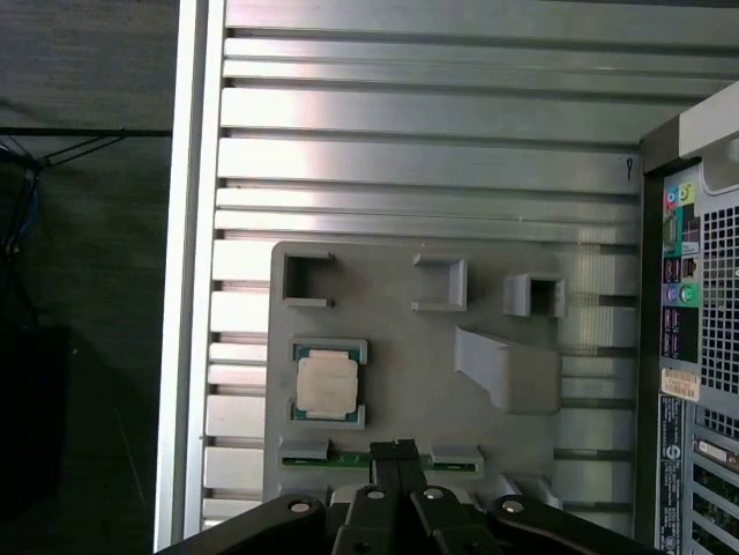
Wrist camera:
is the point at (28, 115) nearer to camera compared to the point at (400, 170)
No.

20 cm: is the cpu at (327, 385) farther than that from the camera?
Yes.

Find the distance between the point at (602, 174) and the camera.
35.6 cm.

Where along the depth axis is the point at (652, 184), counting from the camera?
33.7 cm.

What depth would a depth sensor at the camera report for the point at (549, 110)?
35.7 cm.

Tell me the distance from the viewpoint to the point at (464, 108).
35.8 cm.

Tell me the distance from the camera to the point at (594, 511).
35.0 cm.

